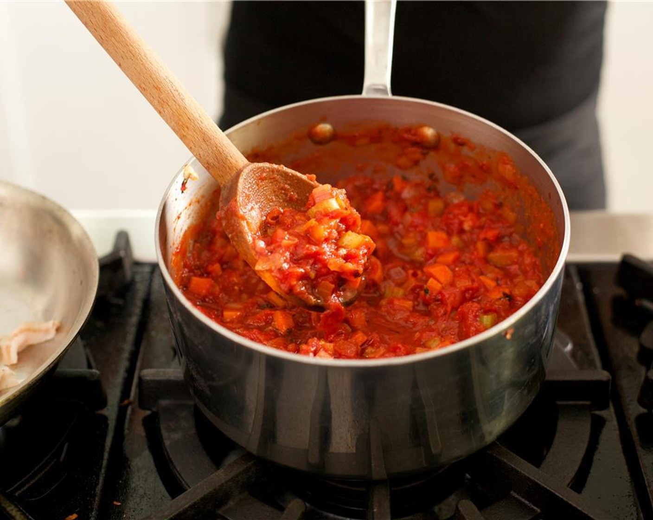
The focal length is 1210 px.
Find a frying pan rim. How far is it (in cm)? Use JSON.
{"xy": [396, 359], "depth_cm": 57.1}
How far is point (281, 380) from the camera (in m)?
0.59
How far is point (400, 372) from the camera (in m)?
0.58
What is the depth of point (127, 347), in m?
0.77
